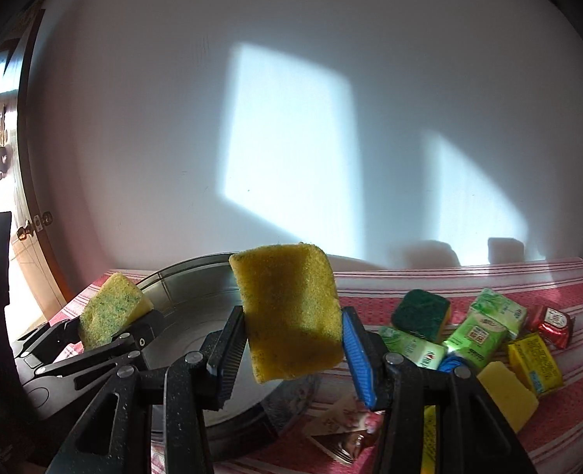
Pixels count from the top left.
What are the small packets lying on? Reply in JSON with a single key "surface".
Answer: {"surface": "a table covered with a red and white striped cloth"}
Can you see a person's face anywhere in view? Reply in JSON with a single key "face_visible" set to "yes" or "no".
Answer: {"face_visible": "no"}
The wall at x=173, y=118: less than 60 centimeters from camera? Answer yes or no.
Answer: Yes.
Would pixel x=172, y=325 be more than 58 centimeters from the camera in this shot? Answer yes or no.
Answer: No.
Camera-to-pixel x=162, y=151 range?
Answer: 36.7 centimeters.
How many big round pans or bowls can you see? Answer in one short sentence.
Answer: I can see one big round pan or bowl.
